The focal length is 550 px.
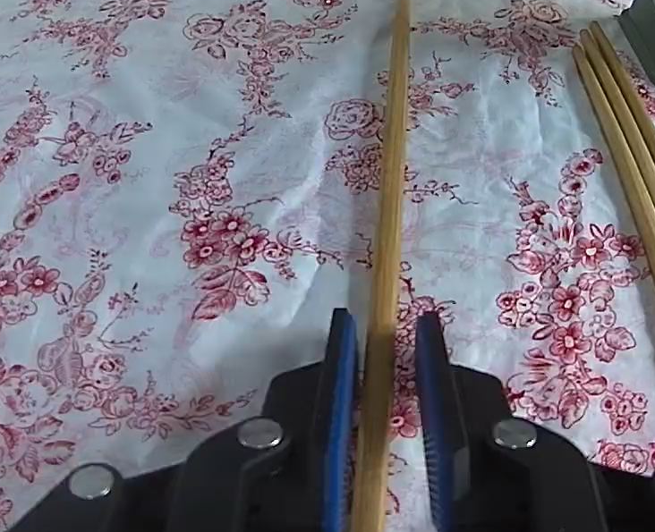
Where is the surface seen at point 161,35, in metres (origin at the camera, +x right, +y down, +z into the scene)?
(-0.069, -0.090, 0.200)

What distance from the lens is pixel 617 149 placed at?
164 mm

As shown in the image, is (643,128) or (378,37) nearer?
(643,128)

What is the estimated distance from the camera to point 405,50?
0.191 m

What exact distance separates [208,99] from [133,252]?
0.208 feet

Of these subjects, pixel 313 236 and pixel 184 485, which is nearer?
pixel 184 485

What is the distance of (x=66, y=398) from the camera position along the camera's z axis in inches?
4.89

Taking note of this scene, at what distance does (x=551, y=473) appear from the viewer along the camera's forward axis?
0.068 meters

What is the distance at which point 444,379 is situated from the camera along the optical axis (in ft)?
0.310

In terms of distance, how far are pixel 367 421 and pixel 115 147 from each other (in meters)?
0.116

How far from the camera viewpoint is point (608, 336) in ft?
0.431

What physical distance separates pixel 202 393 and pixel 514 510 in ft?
0.262

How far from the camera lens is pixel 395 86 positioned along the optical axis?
0.180 metres

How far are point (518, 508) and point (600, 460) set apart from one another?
6.2 cm

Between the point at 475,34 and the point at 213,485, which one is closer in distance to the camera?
the point at 213,485

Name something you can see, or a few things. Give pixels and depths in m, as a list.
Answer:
- wooden chopstick (391, 169): 0.158 m

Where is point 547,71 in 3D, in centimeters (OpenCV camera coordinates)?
(8.4, -7.4, 18.9)

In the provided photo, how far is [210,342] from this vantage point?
133 millimetres
